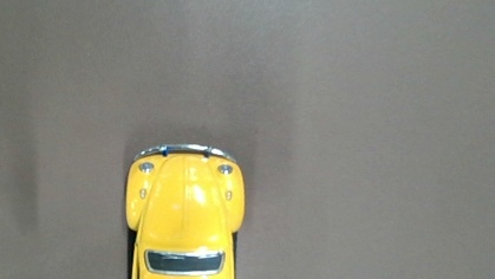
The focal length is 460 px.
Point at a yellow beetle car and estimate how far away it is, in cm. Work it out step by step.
Location: (186, 193)
Edges: (131, 276), (234, 276)
Size in pixels = 234 - 131 = 103 px
Actual size ≈ 3.7 cm
Distance from the camera = focal length · actual size / size in pixels = 460 · 3.7 / 103 = 16.5 cm
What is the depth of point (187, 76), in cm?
18.8
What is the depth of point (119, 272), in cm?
19.6
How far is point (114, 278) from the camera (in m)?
0.196
